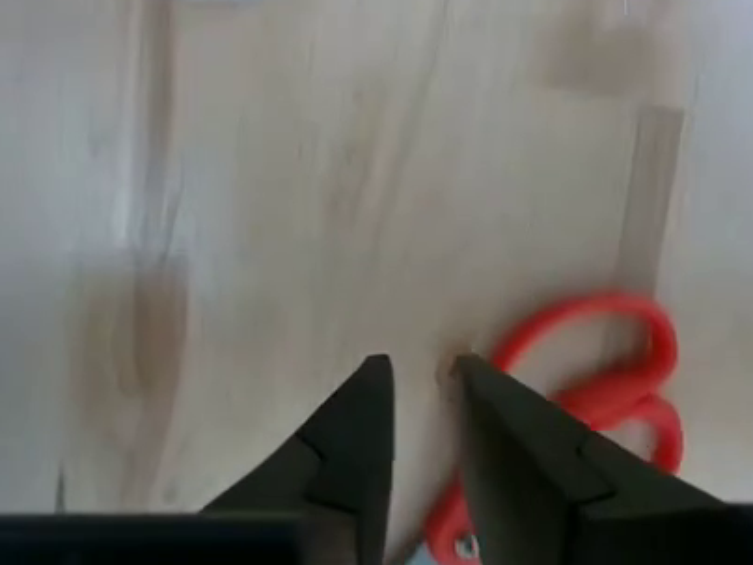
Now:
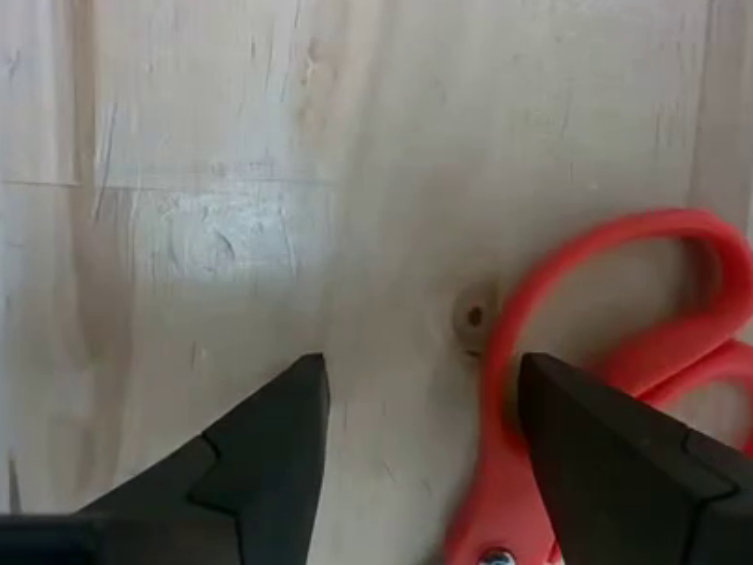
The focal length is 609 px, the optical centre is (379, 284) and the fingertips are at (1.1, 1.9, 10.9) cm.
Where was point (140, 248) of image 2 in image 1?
[193, 300]
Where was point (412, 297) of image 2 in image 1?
[411, 350]
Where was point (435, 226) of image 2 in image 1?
[430, 298]
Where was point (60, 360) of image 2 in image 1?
[115, 389]
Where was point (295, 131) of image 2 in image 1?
[329, 215]
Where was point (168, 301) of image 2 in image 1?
[214, 344]
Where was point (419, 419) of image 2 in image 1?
[417, 442]
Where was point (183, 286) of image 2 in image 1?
[227, 332]
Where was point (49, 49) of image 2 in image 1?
[130, 132]
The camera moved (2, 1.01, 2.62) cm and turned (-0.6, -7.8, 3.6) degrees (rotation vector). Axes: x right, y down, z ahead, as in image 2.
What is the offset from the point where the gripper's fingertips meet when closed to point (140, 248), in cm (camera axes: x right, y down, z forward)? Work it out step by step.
In image 1: (193, 300)
Lens distortion: small
Corrected for the turn = (193, 300) rotated by (0.6, 7.8, -3.6) degrees = (282, 302)
Parallax in x = 282 - 140 = 142 px
Pixels from centre = 282 - 379 = -97 px
Depth = (focal length * move right - pixels from centre * move ahead) / parallax = (609 * 2 - (-97) * 2.62) / 142 = (1218 - (-254.14)) / 142 = 1472.14 / 142 = 10.4 cm
Right of the camera = (x - centre x) * depth / focal length = (140 - 379) * 10.4 / 609 = -4.1 cm
Down from the camera = (y - centre y) * depth / focal length = (248 - 284) * 10.4 / 609 = -0.6 cm
Offset = (right, down, depth) - fingertips = (-4.1, -0.6, 10.4) - (1.1, 1.9, 10.9) = (-5.2, -2.5, -0.5) cm
Would closing now pinch that exact spot? no
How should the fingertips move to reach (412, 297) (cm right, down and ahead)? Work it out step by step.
In image 1: (411, 350)
Lens distortion: small
Corrected for the turn = (411, 350) rotated by (0.6, 7.8, -3.6) degrees = (499, 340)
Parallax in x = 499 - 412 = 87 px
Pixels from centre = 499 - 379 = 120 px
Depth = (focal length * move right - pixels from centre * move ahead) / parallax = (609 * 2 - 120 * 2.62) / 87 = (1218 - 314.4) / 87 = 903.6 / 87 = 10.4 cm
Right of the camera = (x - centre x) * depth / focal length = (412 - 379) * 10.4 / 609 = 0.6 cm
Down from the camera = (y - centre y) * depth / focal length = (297 - 284) * 10.4 / 609 = 0.2 cm
Offset = (right, down, depth) - fingertips = (0.6, 0.2, 10.4) - (1.1, 1.9, 10.9) = (-0.5, -1.7, -0.5) cm
Would closing now pinch that exact spot? maybe
